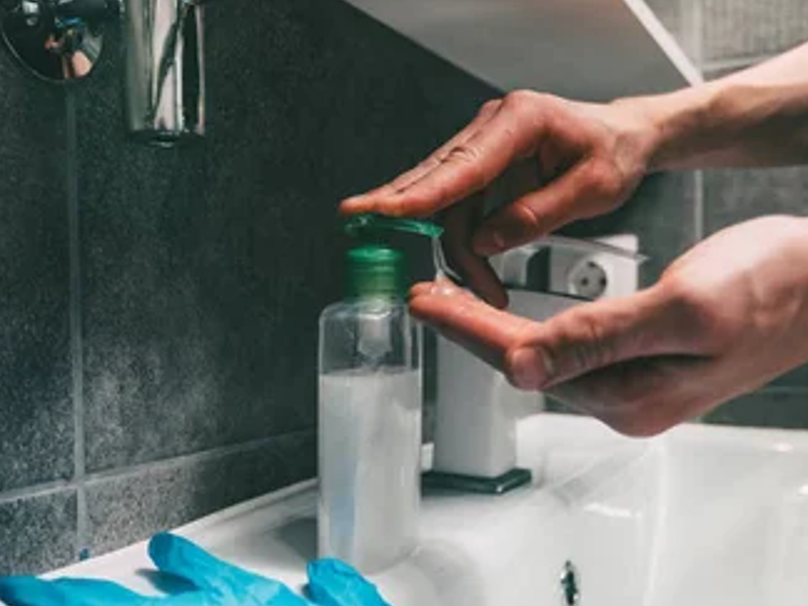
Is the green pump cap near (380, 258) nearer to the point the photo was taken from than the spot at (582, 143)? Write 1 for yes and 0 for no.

1

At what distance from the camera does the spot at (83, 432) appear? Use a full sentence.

The spot at (83, 432) appears at a camera distance of 45.1 centimetres.

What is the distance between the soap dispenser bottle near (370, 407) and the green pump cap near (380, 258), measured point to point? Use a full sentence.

Measured in 3D, the distance from the soap dispenser bottle near (370, 407) to the green pump cap near (380, 258) is 6.3 centimetres.

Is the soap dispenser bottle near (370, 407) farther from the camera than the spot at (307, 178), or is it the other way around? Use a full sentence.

Between the soap dispenser bottle near (370, 407) and the spot at (307, 178), the object deeper in the scene is the spot at (307, 178).

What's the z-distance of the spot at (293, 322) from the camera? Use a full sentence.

The spot at (293, 322) appears at a camera distance of 58.6 centimetres.

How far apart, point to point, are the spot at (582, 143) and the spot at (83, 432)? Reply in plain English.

Straight-line distance, the spot at (582, 143) to the spot at (83, 432): 27.6 centimetres.

